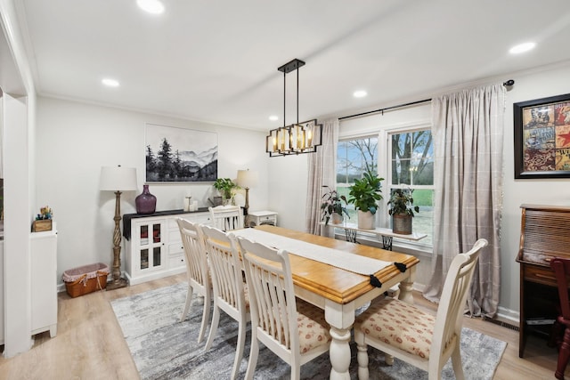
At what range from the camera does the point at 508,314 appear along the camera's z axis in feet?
8.35

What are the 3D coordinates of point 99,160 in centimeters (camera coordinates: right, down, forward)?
(-247, -39, 346)

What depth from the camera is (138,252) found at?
3459 millimetres

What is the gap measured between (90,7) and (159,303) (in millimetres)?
2720

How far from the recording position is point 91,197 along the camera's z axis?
3.41 metres

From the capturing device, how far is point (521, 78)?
2457 mm

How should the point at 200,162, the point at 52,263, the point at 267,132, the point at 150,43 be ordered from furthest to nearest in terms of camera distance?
the point at 267,132 > the point at 200,162 > the point at 52,263 > the point at 150,43

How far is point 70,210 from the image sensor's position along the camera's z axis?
3.28 metres

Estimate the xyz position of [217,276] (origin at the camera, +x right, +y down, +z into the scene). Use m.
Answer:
(-0.53, 0.68, 2.06)

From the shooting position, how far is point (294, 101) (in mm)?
3404

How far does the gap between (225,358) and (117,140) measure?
10.3 ft

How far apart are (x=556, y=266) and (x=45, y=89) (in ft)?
16.1

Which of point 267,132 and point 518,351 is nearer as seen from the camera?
point 518,351

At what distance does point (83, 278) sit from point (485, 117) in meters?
4.73

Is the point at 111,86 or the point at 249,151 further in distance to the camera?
the point at 249,151

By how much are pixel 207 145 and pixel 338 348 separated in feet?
12.3

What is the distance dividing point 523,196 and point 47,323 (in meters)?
4.47

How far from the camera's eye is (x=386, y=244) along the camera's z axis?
3.29 meters

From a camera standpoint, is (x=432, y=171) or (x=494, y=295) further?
(x=432, y=171)

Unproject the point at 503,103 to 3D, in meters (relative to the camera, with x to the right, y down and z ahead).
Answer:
(2.11, -0.83, 2.52)

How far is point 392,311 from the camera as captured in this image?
1755 millimetres

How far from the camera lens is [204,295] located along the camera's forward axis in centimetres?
229

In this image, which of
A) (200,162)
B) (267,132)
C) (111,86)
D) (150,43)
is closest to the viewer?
(150,43)
